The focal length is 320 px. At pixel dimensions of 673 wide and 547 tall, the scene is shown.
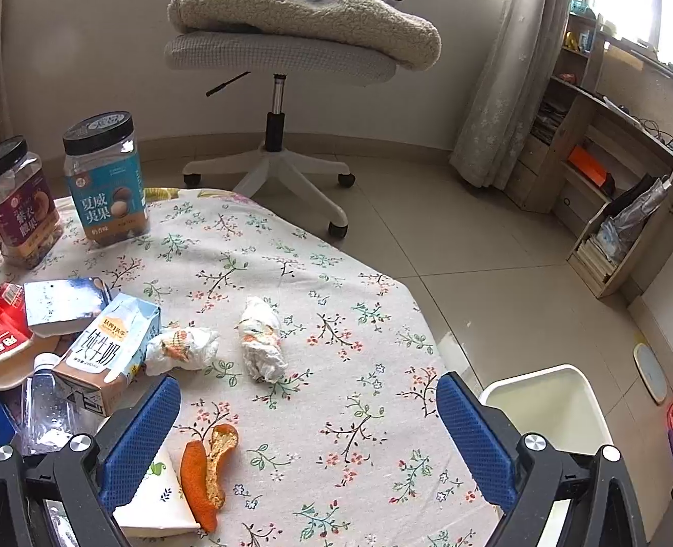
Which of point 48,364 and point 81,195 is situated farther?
point 81,195

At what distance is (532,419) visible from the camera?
363 millimetres

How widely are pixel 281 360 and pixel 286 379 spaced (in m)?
0.022

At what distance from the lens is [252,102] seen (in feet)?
3.524

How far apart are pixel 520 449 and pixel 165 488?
0.654 feet

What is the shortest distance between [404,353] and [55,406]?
0.327 metres

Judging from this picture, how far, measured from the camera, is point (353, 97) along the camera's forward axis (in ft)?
3.862

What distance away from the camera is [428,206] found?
1.137 metres

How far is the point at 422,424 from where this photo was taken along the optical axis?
0.257 metres

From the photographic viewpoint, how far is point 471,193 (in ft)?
4.393

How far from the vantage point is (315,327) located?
0.316 m

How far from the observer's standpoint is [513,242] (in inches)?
43.67

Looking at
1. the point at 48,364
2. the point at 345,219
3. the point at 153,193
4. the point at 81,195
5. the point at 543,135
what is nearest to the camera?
the point at 48,364

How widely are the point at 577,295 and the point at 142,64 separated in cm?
184.3

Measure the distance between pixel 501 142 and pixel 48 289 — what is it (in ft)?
4.947

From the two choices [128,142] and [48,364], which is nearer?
[48,364]

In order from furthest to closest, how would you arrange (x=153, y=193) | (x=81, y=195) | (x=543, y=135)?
(x=543, y=135), (x=153, y=193), (x=81, y=195)

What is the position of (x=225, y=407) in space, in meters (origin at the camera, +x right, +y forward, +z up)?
(-0.092, 0.236, -0.112)

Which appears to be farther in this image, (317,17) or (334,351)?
(317,17)

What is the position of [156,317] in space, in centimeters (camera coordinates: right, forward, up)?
(-16.5, 25.6, -3.9)

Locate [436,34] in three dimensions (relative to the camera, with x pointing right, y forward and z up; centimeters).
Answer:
(21.3, 48.2, 48.4)

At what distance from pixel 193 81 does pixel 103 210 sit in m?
0.924

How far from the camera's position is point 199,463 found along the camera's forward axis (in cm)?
18.3
